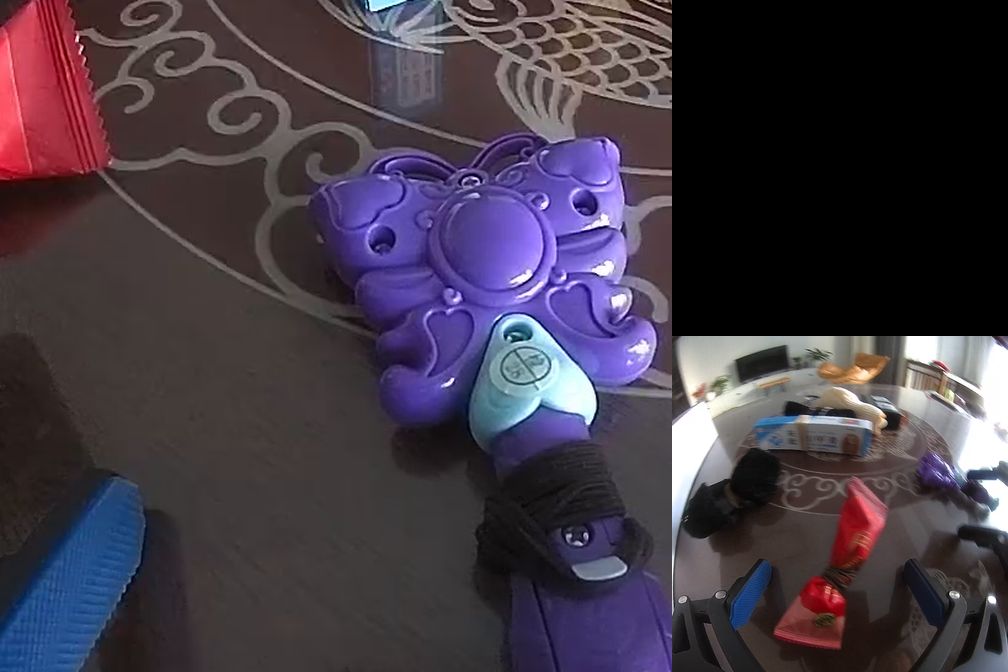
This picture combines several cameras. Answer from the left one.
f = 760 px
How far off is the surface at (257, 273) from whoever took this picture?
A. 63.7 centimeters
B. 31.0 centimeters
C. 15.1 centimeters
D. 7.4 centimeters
C
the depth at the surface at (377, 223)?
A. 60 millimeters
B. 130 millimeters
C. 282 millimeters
B
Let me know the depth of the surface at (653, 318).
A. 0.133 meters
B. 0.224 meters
A
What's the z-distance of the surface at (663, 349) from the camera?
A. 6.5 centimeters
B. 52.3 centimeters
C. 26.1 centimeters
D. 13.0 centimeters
D
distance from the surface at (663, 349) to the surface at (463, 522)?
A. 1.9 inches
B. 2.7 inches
A
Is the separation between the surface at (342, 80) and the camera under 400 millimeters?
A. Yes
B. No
A
